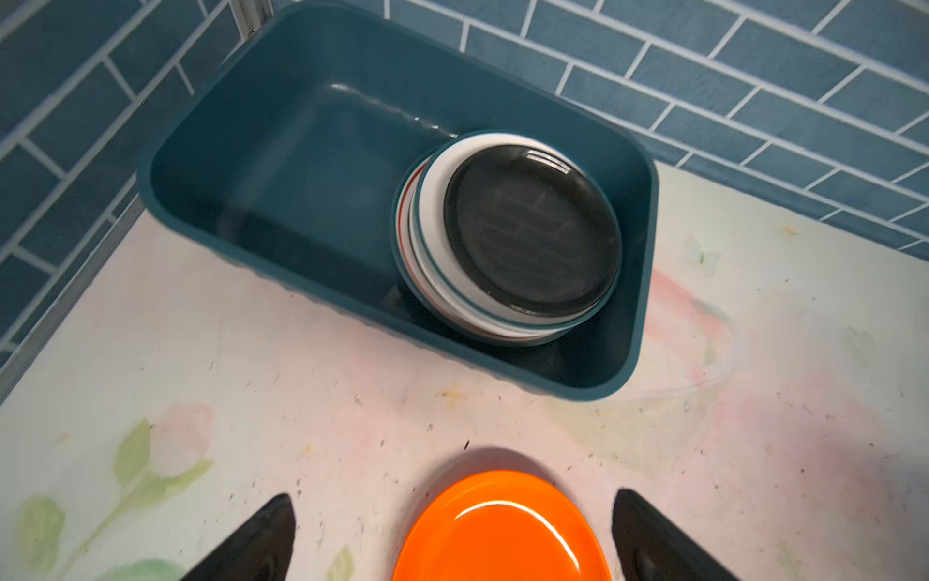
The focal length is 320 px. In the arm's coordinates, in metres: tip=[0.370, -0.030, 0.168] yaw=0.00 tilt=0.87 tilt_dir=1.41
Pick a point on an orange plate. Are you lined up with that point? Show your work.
Orange plate: at (497, 533)
Going straight down, the gripper lands at: (407, 480)
Error right in the picture: about 0.063 m
Error up in the picture: about -0.032 m
Picture right, in the arm's axes = (cos(yaw), sin(yaw)) = (cos(0.00), sin(0.00)) = (1.000, 0.000)
Picture up, in the arm's axes = (-sin(yaw), cos(yaw)) = (0.000, 1.000)
Move = error right * picture right + error up * picture up = 0.063 * (1.000, 0.000) + (-0.032) * (0.000, 1.000) = (0.063, -0.032) m
Target = tip + move = (0.370, -0.030) + (0.063, -0.032) = (0.433, -0.062) m
Length of the move = sqrt(0.063^2 + (-0.032)^2) = 0.071 m
Lined up (within 0.02 m)? 0.071 >= 0.02, so no
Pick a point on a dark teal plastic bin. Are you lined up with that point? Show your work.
Dark teal plastic bin: at (301, 175)
Going straight down, the gripper lands at: (407, 480)
Error right in the picture: about -0.110 m
Error up in the picture: about 0.244 m
Picture right, in the arm's axes = (cos(yaw), sin(yaw)) = (cos(0.00), sin(0.00)) = (1.000, 0.000)
Picture up, in the arm's axes = (-sin(yaw), cos(yaw)) = (0.000, 1.000)
Move = error right * picture right + error up * picture up = -0.110 * (1.000, 0.000) + 0.244 * (0.000, 1.000) = (-0.110, 0.244) m
Target = tip + move = (0.370, -0.030) + (-0.110, 0.244) = (0.260, 0.214) m
Length of the move = sqrt((-0.110)^2 + 0.244^2) = 0.268 m
Lined up (within 0.02 m)? 0.268 >= 0.02, so no
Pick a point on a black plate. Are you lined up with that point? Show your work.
Black plate: at (532, 231)
Going straight down, the gripper lands at: (407, 480)
Error right in the picture: about 0.092 m
Error up in the picture: about 0.175 m
Picture right, in the arm's axes = (cos(yaw), sin(yaw)) = (cos(0.00), sin(0.00)) = (1.000, 0.000)
Picture up, in the arm's axes = (-sin(yaw), cos(yaw)) = (0.000, 1.000)
Move = error right * picture right + error up * picture up = 0.092 * (1.000, 0.000) + 0.175 * (0.000, 1.000) = (0.092, 0.175) m
Target = tip + move = (0.370, -0.030) + (0.092, 0.175) = (0.462, 0.145) m
Length of the move = sqrt(0.092^2 + 0.175^2) = 0.198 m
Lined up (within 0.02 m)? 0.198 >= 0.02, so no
